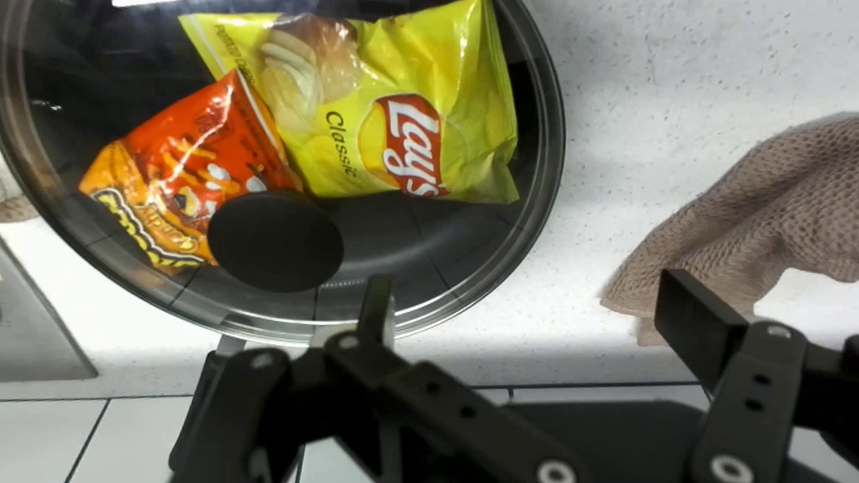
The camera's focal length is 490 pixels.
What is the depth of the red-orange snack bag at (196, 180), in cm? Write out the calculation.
Physical size ≈ 9.5 cm
Endpoints: (124, 228), (275, 130)
Size in the image = √((275 - 124)² + (228 - 130)²) = 180 px
Distance = focal length × physical size / size in the image = 490 × 9.5 / 180 = 25.9 cm
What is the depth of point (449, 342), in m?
0.456
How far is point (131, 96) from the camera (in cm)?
26.5
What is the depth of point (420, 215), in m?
0.342
